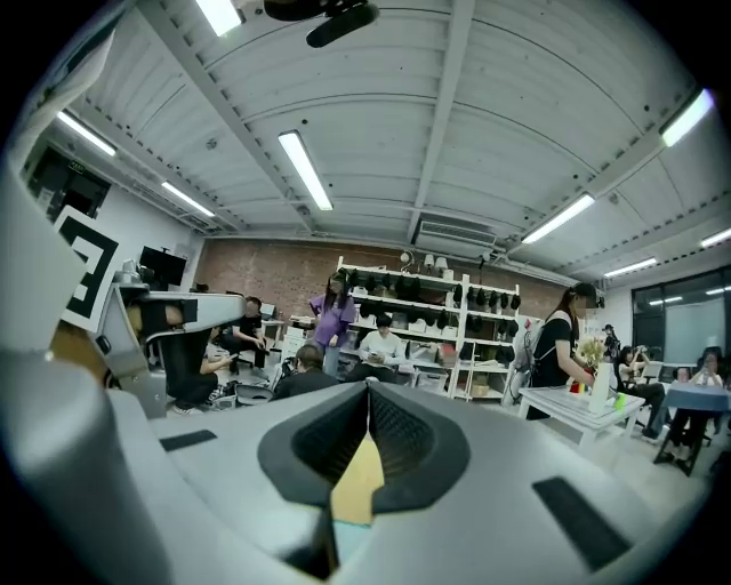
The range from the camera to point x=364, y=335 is 265.0 centimeters.
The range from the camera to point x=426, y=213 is 248.2 centimeters.
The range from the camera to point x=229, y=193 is 249.8 centimeters.
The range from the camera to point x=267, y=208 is 301.8 centimeters.
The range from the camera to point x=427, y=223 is 249.8 centimeters.
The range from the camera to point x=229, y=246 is 376.9 centimeters.
